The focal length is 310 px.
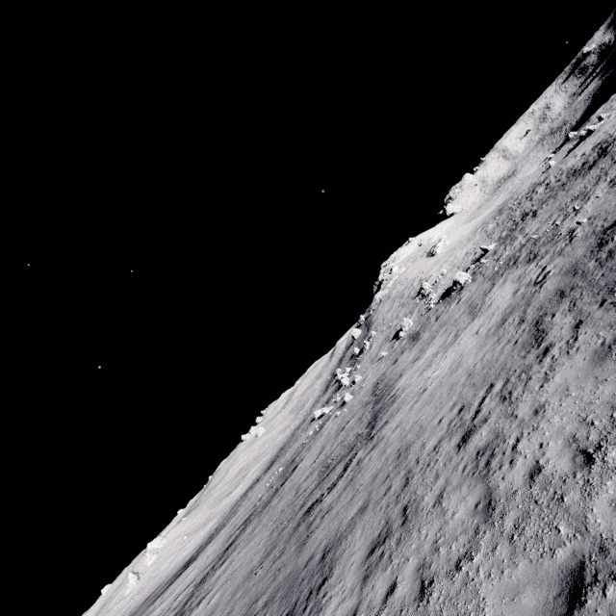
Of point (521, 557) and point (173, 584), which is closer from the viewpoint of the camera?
point (521, 557)

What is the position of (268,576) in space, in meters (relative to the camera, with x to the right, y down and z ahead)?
(-1.76, 11.82, 13.59)

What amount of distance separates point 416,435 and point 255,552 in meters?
12.9

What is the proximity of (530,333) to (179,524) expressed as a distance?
279 ft

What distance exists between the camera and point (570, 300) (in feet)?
38.1

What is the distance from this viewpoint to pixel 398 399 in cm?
1936

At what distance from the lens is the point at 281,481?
30.6m

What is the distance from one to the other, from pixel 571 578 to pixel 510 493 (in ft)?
7.00

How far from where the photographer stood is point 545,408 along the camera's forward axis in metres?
7.61

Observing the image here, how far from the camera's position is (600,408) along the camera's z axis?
6250mm

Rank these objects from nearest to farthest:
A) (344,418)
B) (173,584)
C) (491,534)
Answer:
(491,534) → (344,418) → (173,584)

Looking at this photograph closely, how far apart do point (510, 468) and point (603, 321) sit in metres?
5.21

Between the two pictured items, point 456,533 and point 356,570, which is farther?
point 356,570

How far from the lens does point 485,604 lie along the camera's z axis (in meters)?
4.97

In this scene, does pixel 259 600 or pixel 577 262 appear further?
pixel 577 262

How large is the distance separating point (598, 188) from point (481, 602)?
81.9 feet

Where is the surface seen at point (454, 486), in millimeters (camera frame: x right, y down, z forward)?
(3824, 4651, 8023)

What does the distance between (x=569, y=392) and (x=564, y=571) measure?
4.29 metres

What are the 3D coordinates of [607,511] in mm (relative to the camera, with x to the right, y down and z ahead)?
(4479, 3041, 4602)

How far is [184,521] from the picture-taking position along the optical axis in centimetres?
7031

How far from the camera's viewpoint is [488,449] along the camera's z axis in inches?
320

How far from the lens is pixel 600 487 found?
4977 mm

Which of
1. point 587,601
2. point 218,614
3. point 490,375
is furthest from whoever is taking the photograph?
point 218,614
